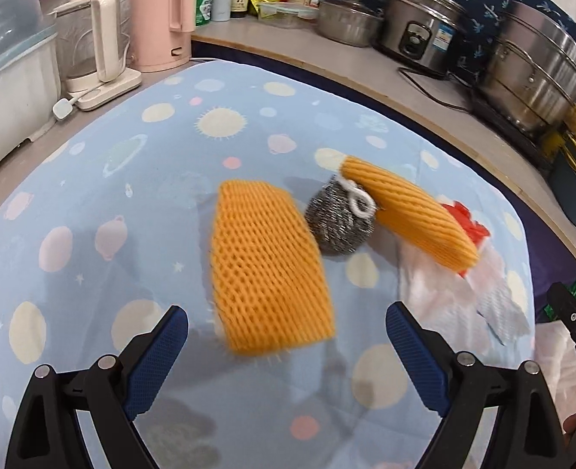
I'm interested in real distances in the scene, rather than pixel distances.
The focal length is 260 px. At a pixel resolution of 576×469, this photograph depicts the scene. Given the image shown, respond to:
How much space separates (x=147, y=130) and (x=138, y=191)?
107mm

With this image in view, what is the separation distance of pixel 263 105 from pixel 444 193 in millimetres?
282

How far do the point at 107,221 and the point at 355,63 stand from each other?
21.53 inches

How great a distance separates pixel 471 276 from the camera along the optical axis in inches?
9.18

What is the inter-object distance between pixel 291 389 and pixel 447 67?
868 mm

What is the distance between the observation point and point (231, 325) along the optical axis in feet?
0.537

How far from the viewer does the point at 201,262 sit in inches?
7.95

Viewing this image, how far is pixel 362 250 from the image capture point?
23.9 centimetres

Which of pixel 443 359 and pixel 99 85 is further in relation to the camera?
pixel 99 85

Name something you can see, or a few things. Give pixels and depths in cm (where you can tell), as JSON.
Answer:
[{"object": "tabletop", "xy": [82, 192], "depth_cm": 21.3}, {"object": "rolled net", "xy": [409, 213]}, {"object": "flat foam net", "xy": [267, 265]}, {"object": "scourer", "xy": [340, 224], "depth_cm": 19.5}]

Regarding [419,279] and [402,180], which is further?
[419,279]

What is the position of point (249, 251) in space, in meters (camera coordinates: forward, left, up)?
(0.188, 0.027, -0.012)

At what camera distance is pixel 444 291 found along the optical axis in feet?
0.639

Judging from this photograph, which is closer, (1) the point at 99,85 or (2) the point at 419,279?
(2) the point at 419,279

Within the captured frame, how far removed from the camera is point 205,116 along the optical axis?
0.311 m

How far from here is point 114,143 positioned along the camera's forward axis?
259mm

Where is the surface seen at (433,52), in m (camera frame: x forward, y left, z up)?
(0.505, -0.393, 0.485)

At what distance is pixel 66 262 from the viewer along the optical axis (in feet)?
0.561
